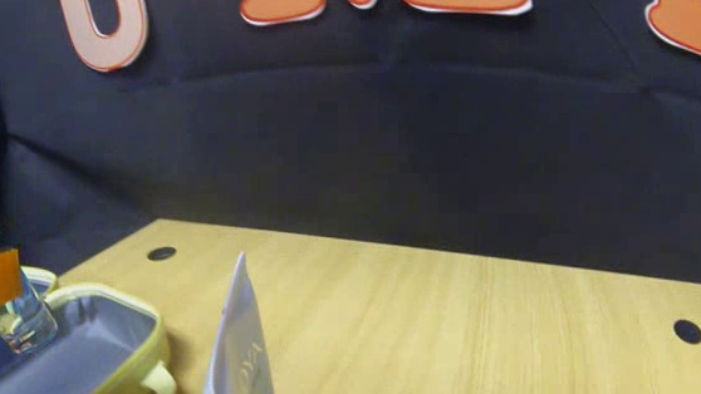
- the spot at 293,35 range from camera: 0.487 meters
- the spot at 284,275 compared to the spot at 250,205, nearer: the spot at 284,275
- d(the spot at 293,35, the spot at 324,157): 0.200 meters
- distance between the spot at 250,205 and the spot at 495,35: 0.486 meters
- the spot at 495,35 observed depth: 0.416 meters
- larger camera distance the spot at 324,157 or the spot at 249,206: the spot at 249,206
- measured depth of the spot at 265,20: 0.483 meters
